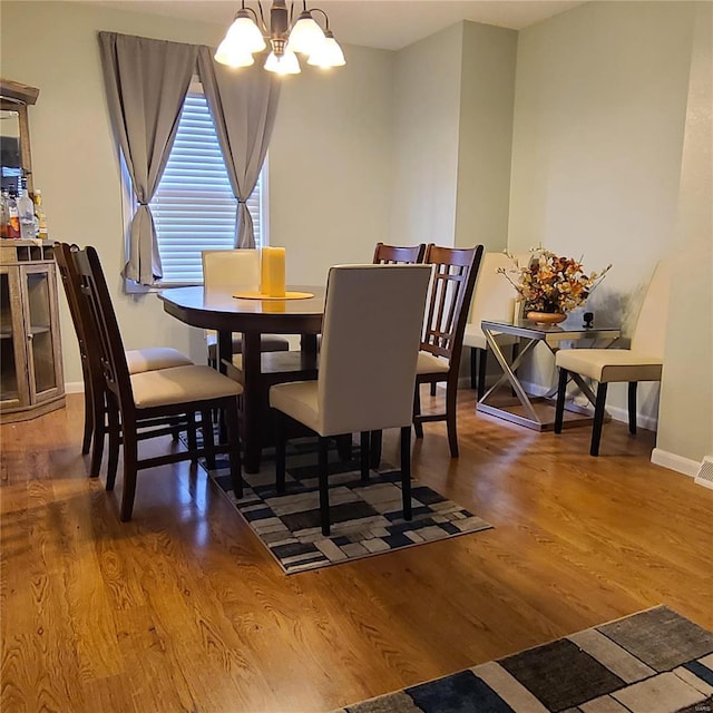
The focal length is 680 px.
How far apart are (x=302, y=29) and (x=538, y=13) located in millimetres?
2275

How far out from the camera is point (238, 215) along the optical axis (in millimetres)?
4832

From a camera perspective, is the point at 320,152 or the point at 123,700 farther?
the point at 320,152

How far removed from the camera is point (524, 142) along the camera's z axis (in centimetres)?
475

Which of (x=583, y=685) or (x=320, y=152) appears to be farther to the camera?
(x=320, y=152)

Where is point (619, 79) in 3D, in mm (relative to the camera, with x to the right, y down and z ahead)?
(1560, -1639, 4000)

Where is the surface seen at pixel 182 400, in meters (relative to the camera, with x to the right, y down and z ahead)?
(-0.67, 0.17, 2.59)

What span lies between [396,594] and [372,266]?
104cm

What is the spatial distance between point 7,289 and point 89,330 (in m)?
1.45

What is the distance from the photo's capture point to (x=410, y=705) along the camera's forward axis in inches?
61.9

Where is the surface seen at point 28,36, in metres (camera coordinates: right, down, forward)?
(-2.03, -1.98, 4.18)

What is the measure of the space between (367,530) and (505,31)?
376 cm

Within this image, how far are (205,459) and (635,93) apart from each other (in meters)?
3.16

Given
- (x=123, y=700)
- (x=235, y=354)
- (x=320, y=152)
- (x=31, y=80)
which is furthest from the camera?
(x=320, y=152)

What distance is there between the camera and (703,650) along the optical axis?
1.80m

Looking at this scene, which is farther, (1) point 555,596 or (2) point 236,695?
(1) point 555,596

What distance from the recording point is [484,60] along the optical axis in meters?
4.64

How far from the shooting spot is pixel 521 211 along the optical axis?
15.8 feet

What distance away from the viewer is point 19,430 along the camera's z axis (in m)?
3.69

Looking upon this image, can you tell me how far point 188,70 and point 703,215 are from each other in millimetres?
3319

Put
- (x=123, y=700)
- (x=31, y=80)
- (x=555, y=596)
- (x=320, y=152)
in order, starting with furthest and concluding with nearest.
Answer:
(x=320, y=152) → (x=31, y=80) → (x=555, y=596) → (x=123, y=700)

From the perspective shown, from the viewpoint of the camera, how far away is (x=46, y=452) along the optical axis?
3318 millimetres

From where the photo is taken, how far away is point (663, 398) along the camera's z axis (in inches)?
128
